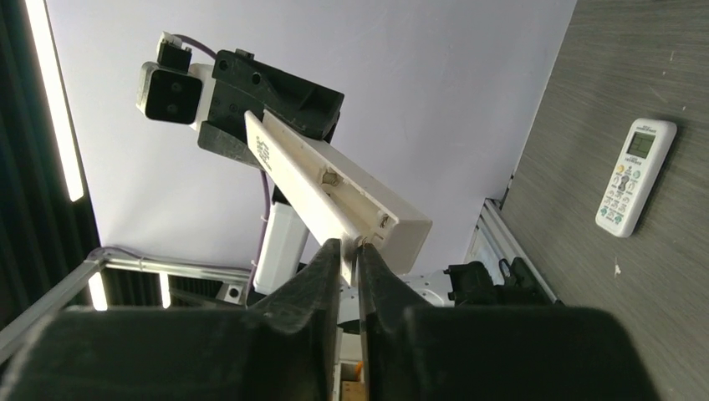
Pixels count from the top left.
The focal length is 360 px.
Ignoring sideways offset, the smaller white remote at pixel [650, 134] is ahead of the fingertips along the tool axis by 22 centimeters.
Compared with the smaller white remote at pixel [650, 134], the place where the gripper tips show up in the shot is lower.
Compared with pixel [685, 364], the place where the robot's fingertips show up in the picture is higher.
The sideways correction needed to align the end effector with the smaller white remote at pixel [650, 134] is 32 centimeters to the right.
